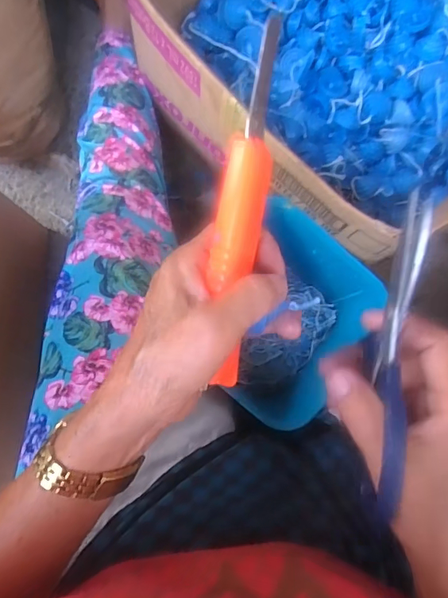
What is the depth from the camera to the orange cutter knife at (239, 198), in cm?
22.6
